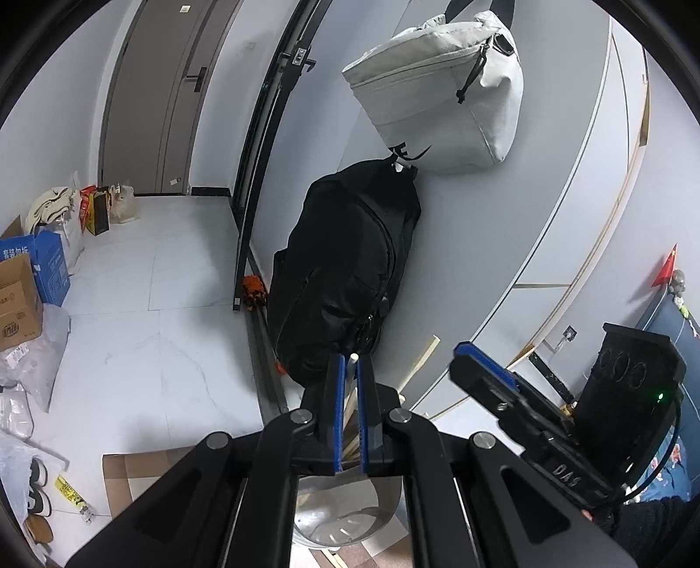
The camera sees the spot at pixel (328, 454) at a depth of 0.066 meters.
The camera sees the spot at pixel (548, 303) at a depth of 0.693 meters.
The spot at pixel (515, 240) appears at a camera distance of 0.317 meters.
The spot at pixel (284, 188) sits 1.000 meters from the camera.
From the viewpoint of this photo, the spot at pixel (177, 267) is 1.150 meters away.
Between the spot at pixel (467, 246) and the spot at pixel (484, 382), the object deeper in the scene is the spot at pixel (467, 246).
